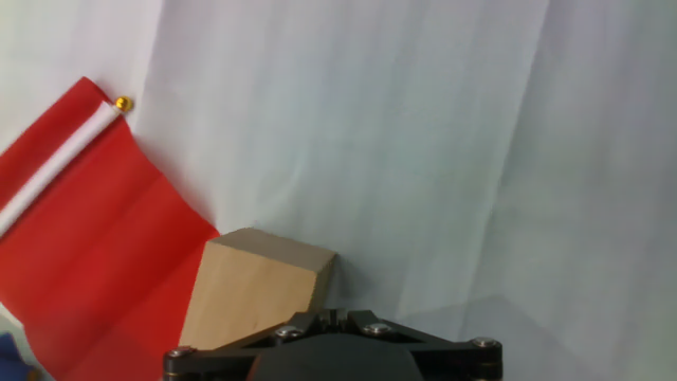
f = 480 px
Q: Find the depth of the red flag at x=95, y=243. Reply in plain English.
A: Maybe 30 cm.
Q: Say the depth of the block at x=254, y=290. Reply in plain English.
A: Its depth is about 21 cm.
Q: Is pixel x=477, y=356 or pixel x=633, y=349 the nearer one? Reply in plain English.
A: Pixel x=477, y=356.
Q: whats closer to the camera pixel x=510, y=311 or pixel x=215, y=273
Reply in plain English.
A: Pixel x=215, y=273, I think.
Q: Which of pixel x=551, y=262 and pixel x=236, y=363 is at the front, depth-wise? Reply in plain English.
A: Pixel x=236, y=363 is closest.
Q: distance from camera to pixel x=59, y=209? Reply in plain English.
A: Roughly 30 cm.
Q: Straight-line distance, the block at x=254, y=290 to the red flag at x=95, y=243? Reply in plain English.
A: Close to 14 cm.
